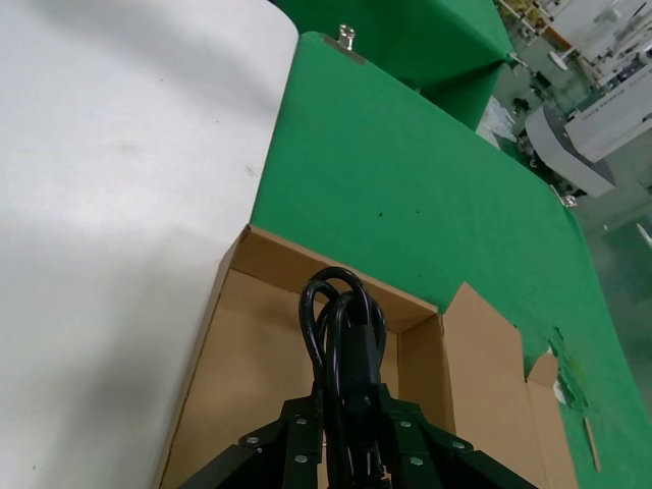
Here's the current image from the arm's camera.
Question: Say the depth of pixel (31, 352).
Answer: 0.215m.

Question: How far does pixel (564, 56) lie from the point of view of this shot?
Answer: 5.196m.

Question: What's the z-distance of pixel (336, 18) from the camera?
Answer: 1.011m.

